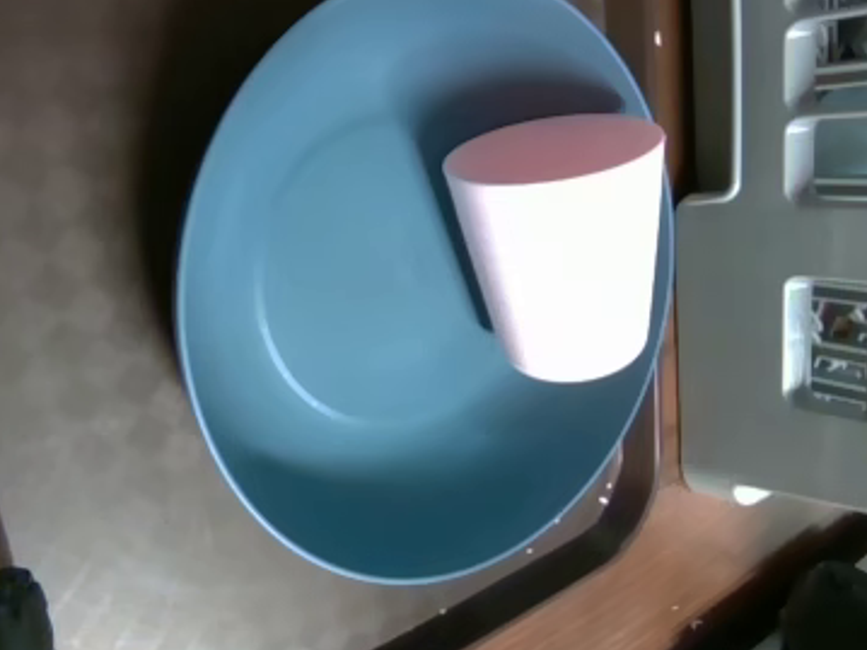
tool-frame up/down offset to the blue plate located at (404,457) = down by 11 cm
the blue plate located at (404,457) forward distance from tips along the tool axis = 18 cm
